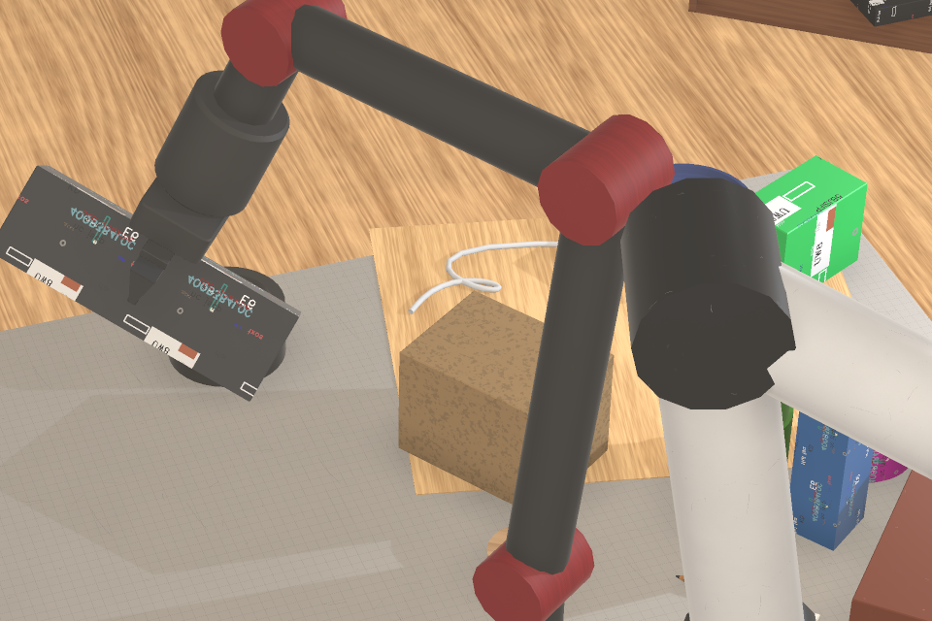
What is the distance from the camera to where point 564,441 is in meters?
1.931

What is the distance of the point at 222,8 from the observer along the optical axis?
4023 mm

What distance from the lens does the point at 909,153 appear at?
149.21 inches

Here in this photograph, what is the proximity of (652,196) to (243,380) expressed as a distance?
52.8 cm

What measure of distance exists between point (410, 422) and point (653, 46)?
5.791ft

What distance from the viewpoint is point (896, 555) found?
2132mm

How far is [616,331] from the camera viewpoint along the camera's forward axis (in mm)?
2436

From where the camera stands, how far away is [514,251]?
2518mm

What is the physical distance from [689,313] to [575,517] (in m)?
0.420

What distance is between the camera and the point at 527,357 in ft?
7.391

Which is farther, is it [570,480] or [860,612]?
[860,612]

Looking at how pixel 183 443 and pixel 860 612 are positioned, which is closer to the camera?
pixel 860 612

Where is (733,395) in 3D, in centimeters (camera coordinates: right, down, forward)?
(14.7, 4.7, 163.7)

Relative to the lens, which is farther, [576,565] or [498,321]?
[498,321]

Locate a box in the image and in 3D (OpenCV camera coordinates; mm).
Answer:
(477, 393), at (8, 62, 2225)

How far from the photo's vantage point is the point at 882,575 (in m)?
2.115

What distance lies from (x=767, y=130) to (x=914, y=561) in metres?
1.746

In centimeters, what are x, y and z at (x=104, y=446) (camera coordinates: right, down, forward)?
(-28.1, 10.6, 231.0)
